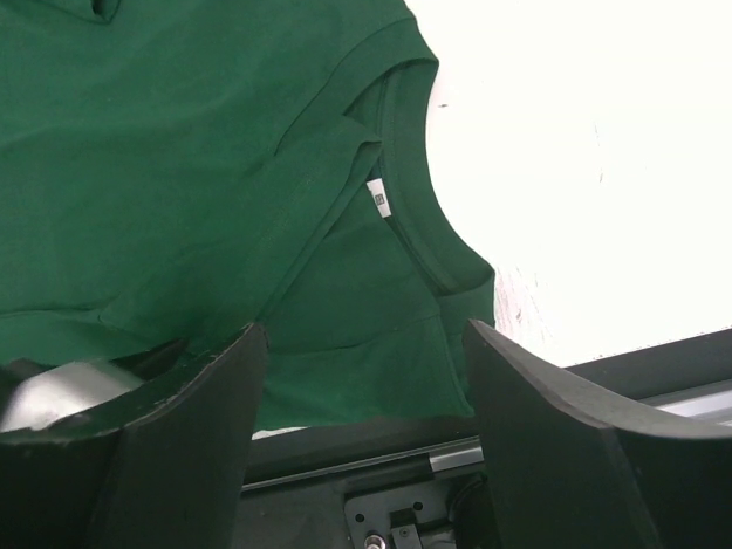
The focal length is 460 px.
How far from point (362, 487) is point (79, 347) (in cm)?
21.7

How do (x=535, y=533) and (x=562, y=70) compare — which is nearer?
(x=535, y=533)

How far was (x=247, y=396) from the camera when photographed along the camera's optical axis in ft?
0.422

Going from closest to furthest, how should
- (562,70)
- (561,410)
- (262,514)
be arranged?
(561,410), (562,70), (262,514)

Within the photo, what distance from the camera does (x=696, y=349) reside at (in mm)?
286

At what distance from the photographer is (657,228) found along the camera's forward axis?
28.2 centimetres

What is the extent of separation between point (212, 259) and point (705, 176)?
31.1 cm

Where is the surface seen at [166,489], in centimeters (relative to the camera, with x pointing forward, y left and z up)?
(7.8, 3.4, -3.7)

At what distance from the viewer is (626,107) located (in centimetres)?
27.8

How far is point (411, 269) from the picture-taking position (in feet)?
0.942

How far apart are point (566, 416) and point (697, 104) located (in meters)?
0.290

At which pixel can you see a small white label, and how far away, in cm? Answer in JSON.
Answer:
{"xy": [381, 198], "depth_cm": 29.0}

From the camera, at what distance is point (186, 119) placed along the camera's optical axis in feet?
0.962

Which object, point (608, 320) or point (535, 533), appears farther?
point (608, 320)

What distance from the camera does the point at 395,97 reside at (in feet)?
0.939

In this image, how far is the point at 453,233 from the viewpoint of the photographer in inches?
11.34

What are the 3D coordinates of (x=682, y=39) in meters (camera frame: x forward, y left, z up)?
(0.273, -0.190, 0.141)

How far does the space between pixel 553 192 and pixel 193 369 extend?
25.2cm
